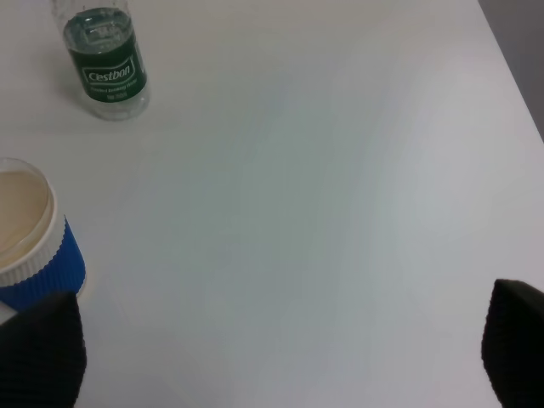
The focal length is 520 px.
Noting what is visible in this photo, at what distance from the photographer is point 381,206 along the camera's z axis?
414mm

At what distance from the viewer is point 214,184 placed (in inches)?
16.38

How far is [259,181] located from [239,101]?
0.10 m

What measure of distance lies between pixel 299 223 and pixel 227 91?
16.1 centimetres

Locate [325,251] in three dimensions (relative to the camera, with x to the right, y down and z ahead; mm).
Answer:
(38, 35, 384)

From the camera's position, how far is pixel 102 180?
1.343 feet

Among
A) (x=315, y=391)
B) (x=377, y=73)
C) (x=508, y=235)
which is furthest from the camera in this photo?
(x=377, y=73)

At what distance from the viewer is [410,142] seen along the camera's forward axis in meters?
0.46

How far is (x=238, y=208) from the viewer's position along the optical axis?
0.40 metres

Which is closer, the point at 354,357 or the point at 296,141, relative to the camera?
the point at 354,357

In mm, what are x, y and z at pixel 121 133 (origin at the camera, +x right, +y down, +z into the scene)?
(-129, -61, 443)

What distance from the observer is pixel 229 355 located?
1.082 ft

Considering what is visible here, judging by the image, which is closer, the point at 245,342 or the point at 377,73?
the point at 245,342

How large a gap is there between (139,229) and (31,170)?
0.332 ft

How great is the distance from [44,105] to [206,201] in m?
0.18

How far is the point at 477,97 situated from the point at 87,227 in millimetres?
373

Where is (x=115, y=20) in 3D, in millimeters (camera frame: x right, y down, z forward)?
(-122, -142, 403)

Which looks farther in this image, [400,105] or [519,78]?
[519,78]

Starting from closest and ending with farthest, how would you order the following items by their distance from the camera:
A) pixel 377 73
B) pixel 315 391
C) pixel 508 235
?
1. pixel 315 391
2. pixel 508 235
3. pixel 377 73

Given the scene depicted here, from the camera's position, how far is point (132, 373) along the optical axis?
319mm

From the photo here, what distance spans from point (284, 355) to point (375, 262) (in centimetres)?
10.0

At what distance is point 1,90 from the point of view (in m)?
0.46

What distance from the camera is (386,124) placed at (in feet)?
1.55
